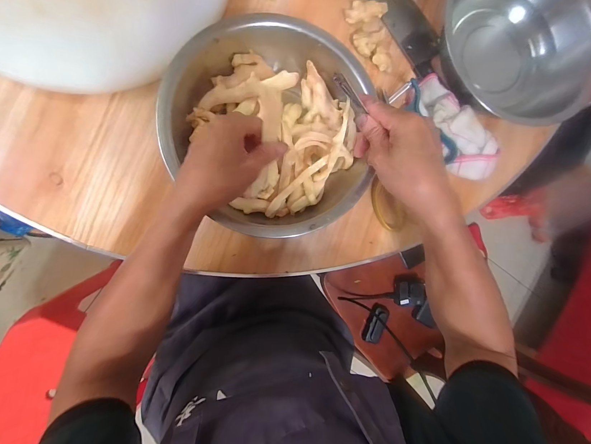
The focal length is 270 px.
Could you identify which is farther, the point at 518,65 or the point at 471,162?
the point at 518,65

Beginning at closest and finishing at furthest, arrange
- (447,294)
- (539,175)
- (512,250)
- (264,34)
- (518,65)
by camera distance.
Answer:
(447,294)
(264,34)
(518,65)
(539,175)
(512,250)

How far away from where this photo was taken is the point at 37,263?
0.981m

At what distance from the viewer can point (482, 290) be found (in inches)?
12.95

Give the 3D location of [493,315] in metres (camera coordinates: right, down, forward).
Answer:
(0.247, 0.117, 0.337)

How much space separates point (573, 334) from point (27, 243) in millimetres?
2178

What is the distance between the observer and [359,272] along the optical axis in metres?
0.761

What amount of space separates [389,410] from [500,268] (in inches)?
58.08

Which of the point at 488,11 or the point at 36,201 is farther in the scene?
the point at 488,11

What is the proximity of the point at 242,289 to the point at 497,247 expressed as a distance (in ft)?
4.677

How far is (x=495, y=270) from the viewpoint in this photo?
1.399 metres

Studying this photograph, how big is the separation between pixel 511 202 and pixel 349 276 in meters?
1.043

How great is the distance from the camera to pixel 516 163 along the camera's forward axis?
1.539 ft

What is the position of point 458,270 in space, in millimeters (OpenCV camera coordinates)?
(185, 55, 307)

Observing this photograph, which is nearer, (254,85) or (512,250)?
(254,85)

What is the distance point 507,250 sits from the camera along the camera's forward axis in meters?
1.375

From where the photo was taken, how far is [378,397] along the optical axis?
10.86 inches

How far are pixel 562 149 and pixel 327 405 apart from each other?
101.1 cm

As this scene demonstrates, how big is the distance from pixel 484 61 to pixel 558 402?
1180 mm

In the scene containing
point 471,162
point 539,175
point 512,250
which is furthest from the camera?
point 512,250

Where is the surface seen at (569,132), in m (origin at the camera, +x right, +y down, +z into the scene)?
(0.789, -0.256, 0.778)

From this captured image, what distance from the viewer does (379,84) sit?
44.8 cm

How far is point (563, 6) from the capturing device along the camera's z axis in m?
0.435
